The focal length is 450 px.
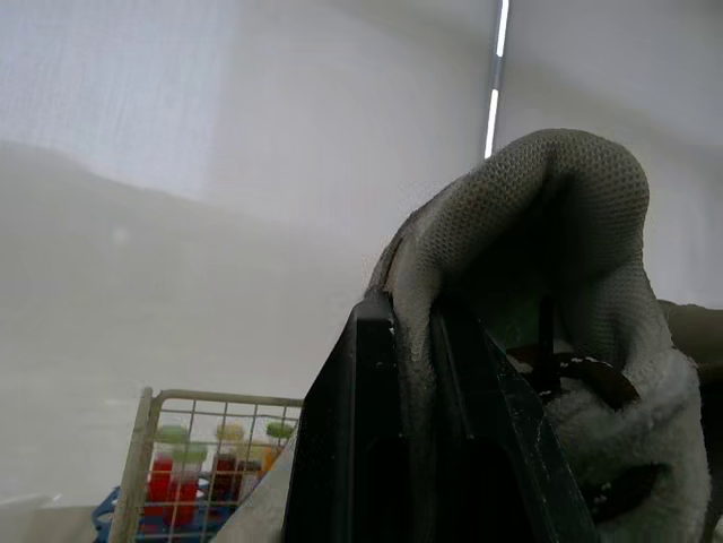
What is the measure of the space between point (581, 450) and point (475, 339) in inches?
1.00

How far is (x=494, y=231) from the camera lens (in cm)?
7.7

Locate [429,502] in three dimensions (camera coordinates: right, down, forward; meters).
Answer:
(0.010, 0.035, 0.068)

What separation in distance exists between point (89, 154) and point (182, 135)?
0.479ft

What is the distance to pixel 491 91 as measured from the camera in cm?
102.7

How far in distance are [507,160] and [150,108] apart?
2.632 ft

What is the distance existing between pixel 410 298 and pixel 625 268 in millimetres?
41

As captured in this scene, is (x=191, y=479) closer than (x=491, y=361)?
No

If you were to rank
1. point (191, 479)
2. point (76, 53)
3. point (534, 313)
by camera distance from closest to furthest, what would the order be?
point (534, 313) < point (191, 479) < point (76, 53)

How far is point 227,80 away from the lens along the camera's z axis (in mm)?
787

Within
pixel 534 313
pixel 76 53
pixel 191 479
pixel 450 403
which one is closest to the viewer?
pixel 450 403

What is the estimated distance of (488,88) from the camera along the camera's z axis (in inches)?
40.38

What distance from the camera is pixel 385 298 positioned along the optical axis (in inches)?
3.35

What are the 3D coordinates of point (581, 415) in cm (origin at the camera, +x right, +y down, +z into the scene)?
(3.6, 2.4, 7.3)

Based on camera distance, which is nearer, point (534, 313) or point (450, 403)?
point (450, 403)

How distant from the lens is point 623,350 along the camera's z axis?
8.1 cm

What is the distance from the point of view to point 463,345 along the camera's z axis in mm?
71

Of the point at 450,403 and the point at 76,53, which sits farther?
the point at 76,53

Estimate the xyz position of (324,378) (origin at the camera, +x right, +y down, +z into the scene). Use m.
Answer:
(-0.006, 0.016, 0.068)

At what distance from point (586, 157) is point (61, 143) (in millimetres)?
812

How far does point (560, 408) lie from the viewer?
76mm

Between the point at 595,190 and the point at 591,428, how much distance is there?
40 mm

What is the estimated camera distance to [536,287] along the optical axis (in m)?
0.102
